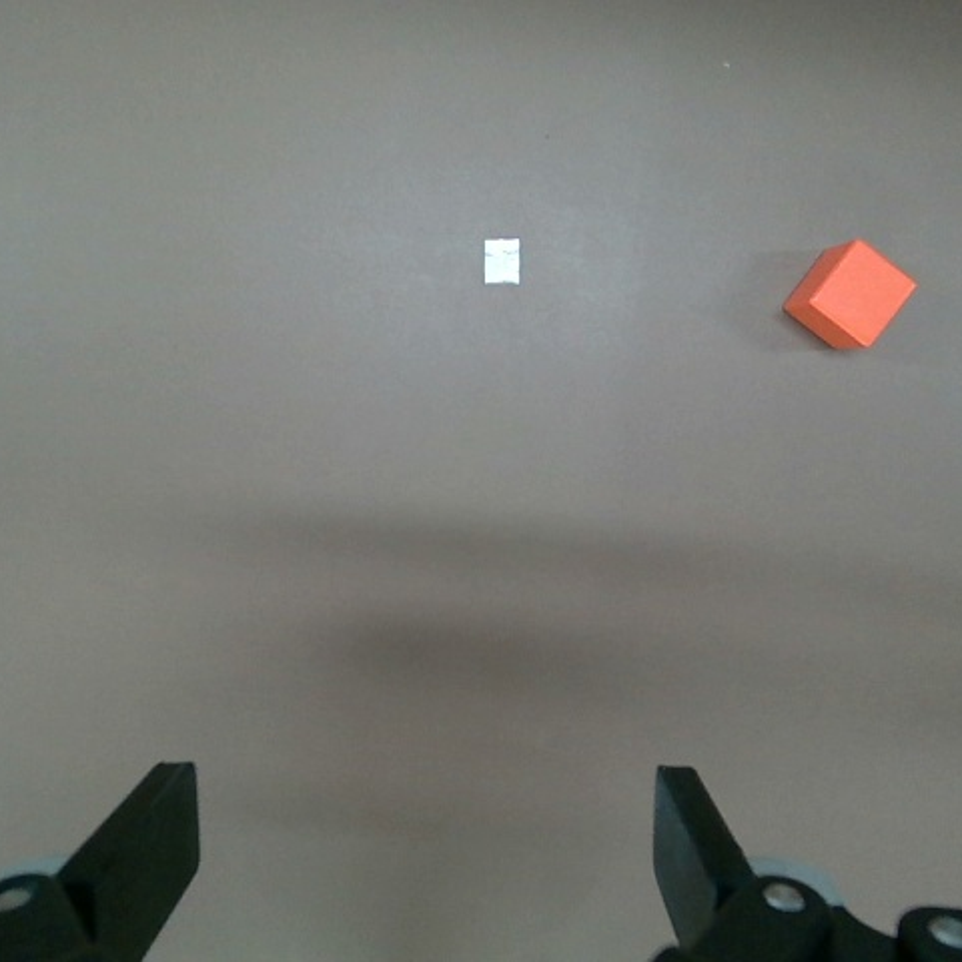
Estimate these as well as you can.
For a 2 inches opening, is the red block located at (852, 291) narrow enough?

nope

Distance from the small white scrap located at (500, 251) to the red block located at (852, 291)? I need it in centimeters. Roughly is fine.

23 centimeters

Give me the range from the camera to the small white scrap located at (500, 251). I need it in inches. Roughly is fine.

21 inches

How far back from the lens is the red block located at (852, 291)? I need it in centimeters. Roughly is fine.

49 centimeters

